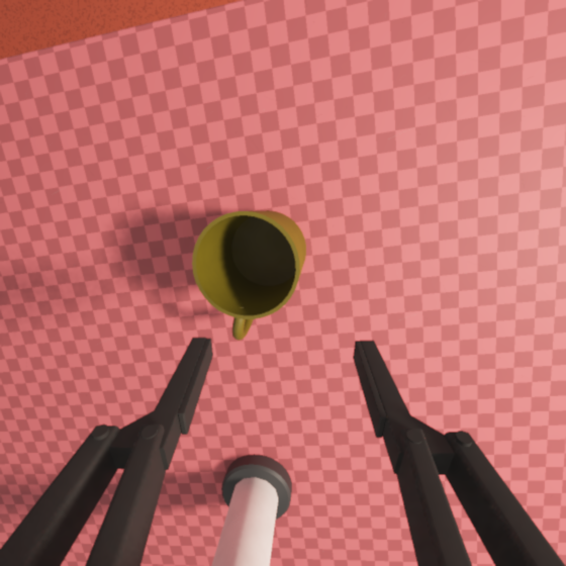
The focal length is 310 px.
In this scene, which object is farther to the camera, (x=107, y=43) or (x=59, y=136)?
(x=59, y=136)

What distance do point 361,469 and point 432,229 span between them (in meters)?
0.300

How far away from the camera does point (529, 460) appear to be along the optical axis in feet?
1.174

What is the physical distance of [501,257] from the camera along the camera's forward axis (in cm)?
31.1

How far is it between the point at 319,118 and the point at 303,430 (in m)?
0.351

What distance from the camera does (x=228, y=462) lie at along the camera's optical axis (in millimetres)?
410

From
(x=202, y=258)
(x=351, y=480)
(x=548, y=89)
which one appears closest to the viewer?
(x=202, y=258)

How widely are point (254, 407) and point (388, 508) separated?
0.216 meters

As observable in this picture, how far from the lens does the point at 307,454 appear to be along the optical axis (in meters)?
0.392

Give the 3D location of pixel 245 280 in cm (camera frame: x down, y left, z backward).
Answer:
(-0.3, 4.1, -33.5)

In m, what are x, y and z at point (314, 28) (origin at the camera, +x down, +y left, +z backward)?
(-0.233, -0.029, -0.285)

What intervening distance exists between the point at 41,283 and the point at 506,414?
0.567 metres

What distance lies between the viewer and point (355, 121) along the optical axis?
29.9 centimetres

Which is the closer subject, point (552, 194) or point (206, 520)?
point (552, 194)

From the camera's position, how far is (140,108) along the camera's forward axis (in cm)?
32.0

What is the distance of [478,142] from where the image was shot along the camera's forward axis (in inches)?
11.44

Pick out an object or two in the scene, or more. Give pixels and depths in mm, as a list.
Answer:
- mug (249, 265): 340 mm

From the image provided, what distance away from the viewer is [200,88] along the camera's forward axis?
1.013 feet
